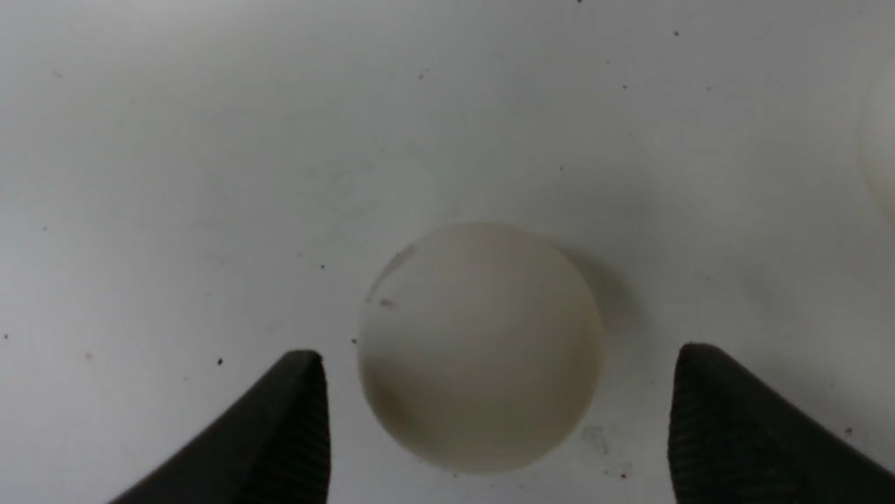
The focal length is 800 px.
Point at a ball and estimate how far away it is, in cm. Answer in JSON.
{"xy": [482, 327], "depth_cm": 12.2}
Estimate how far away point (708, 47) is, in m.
0.147
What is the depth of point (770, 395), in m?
0.097
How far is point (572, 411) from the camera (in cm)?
12.6
